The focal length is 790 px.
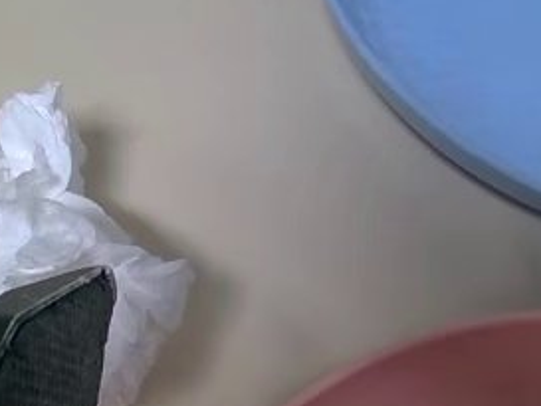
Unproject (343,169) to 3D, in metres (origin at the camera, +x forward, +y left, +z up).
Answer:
(0.209, -0.020, 0.009)

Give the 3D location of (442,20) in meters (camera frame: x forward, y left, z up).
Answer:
(0.236, -0.052, 0.055)

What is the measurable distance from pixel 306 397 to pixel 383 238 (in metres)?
0.056

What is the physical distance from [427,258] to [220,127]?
0.214 feet

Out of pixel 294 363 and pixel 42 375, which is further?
pixel 294 363

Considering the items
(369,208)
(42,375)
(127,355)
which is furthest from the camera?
(369,208)

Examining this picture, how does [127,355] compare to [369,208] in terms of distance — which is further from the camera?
[369,208]

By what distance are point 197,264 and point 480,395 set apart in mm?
72

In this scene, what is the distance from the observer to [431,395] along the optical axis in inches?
6.29

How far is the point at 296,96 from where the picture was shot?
0.221m

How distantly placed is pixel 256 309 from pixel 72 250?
0.046 m

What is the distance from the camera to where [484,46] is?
23.2 cm

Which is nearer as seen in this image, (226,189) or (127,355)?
(127,355)

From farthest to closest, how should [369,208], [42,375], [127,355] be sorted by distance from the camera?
[369,208], [127,355], [42,375]

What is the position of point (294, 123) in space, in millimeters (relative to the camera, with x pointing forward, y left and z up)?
(216, -7, 21)

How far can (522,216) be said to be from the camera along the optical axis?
0.203 meters

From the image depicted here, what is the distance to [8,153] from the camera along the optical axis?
18.1 cm

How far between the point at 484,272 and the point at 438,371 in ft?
0.132

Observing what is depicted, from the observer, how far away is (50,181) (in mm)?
173

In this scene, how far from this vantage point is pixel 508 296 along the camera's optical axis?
0.615 ft

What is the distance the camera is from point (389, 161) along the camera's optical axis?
21.1cm

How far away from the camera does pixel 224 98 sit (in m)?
0.219

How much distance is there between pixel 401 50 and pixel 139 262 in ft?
0.356
